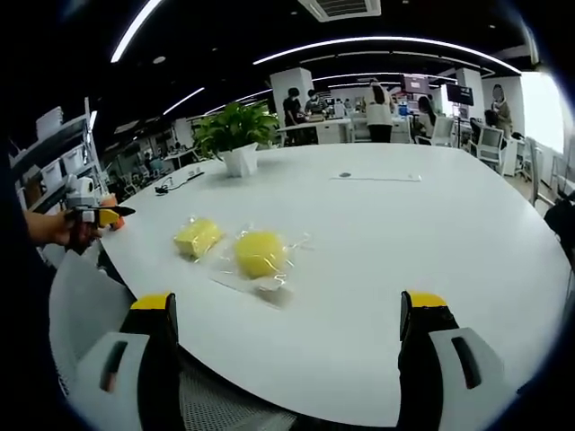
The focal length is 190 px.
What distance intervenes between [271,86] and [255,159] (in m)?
5.501

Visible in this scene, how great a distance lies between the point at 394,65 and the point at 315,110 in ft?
11.489

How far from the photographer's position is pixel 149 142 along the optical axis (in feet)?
15.169

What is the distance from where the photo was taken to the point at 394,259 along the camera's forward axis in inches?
9.95

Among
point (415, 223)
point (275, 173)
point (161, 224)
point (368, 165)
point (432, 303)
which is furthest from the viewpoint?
point (275, 173)

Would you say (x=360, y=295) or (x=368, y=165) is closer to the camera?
(x=360, y=295)

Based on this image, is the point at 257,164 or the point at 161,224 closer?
the point at 161,224

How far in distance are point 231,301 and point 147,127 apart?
685.7 cm

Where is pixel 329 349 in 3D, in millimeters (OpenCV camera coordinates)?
(43, 150, 162)

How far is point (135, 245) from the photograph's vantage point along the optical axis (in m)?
0.443

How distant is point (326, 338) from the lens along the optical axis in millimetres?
175

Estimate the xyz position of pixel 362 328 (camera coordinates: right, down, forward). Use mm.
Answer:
(84, 133, 176)

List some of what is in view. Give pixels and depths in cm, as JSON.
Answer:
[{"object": "table", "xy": [432, 234], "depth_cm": 27.1}]

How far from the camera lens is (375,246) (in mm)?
289

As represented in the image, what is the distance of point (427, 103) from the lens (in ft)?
5.907

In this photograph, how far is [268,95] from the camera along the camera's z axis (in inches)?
207.45

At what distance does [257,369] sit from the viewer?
0.151 meters

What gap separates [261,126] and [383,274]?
2.366 ft
